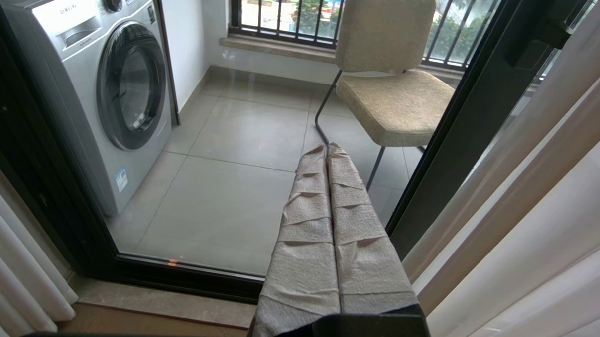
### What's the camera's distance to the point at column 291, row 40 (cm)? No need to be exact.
The point at column 291, row 40 sits about 169 cm away.

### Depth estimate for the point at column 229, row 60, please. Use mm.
Maybe 1698 mm.

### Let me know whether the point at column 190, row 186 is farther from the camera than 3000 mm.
no

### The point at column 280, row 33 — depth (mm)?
Looks like 1674 mm.

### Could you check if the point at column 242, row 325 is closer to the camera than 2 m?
yes

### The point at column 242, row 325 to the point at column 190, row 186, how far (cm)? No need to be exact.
roughly 58 cm

